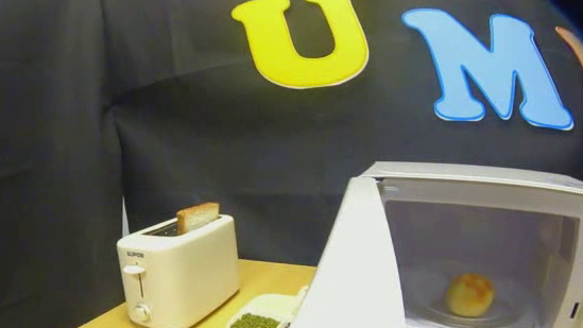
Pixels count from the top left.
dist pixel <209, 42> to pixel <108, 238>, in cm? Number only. 69.6
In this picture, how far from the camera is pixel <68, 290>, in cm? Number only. 71.0
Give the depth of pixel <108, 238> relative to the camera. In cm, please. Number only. 86.6
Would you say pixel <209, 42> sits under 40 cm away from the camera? No.
